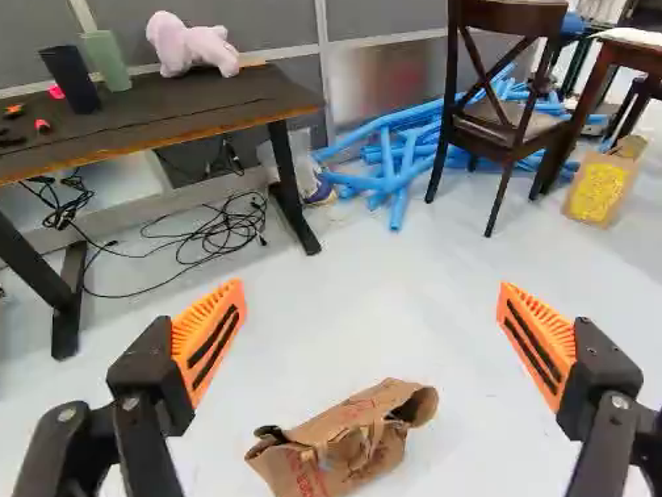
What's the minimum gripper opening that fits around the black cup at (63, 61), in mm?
86
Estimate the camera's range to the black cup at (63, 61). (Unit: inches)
31.2
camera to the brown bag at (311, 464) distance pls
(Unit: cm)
62.1
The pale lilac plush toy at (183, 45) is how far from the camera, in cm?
105.3
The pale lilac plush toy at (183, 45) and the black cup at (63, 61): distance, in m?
0.356
